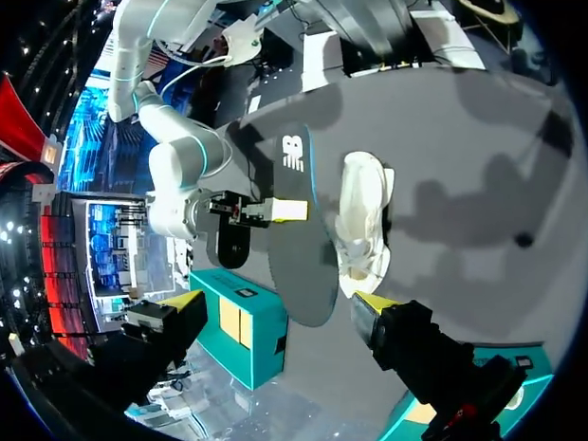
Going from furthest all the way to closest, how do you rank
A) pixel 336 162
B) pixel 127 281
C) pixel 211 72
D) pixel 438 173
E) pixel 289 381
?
pixel 127 281 → pixel 211 72 → pixel 289 381 → pixel 336 162 → pixel 438 173

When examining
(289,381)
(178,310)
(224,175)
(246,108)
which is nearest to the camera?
(178,310)

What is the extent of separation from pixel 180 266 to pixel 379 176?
132.29 inches

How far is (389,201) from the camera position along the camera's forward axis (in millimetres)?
384

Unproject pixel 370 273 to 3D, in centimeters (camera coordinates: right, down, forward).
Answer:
(14.2, 9.8, 34.4)

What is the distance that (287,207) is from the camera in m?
0.232

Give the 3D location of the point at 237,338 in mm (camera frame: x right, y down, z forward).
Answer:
(-221, 468, 678)

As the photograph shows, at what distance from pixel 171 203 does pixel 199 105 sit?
339.7 cm

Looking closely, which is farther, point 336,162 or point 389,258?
point 336,162

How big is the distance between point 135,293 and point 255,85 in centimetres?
616.9

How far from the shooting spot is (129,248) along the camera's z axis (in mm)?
4289

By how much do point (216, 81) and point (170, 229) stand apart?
330.5 cm

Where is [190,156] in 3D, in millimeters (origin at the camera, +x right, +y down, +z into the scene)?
(-202, -127, 341)

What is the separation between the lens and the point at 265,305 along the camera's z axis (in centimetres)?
47.9

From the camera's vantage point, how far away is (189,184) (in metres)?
0.362

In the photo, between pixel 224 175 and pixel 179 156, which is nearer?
pixel 179 156

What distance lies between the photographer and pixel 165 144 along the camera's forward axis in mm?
309

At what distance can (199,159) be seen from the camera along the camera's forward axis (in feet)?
1.187

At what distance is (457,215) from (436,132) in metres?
0.174

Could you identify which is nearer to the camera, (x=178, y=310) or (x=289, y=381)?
(x=178, y=310)

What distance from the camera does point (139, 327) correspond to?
0.053 m

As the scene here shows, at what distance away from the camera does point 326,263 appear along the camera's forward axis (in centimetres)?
21.0

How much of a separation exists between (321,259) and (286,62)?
214.9 cm
